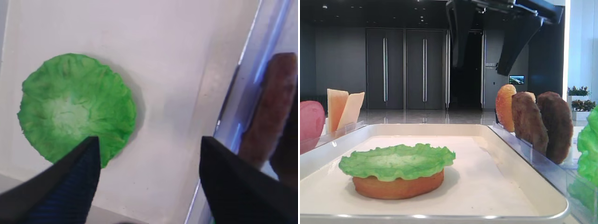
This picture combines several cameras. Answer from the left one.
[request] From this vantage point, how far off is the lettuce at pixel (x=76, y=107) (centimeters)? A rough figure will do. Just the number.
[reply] 22
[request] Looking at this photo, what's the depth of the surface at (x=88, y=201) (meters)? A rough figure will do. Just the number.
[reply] 0.10
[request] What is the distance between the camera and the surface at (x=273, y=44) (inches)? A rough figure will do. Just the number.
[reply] 8
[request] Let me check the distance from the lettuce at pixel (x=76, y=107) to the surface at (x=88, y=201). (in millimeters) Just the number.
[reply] 134
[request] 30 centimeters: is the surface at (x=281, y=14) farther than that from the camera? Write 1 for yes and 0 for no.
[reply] 0
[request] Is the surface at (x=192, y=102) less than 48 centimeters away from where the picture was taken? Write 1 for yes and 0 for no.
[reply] 1
